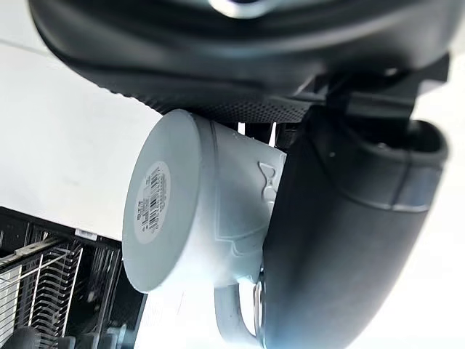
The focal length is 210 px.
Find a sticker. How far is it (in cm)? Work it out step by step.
Position in the image: (152, 203)
Endpoints: (143, 244), (160, 161)
Size in pixels = √((160 − 143)² + (244 − 161)²) = 85 px
Physical size ≈ 3.3 cm
Distance = focal length × physical size ÷ size in pixels = 210 × 3.3 ÷ 85 = 8.2 cm
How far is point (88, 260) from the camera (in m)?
0.598
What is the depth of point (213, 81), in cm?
5.5
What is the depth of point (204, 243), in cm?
6.7
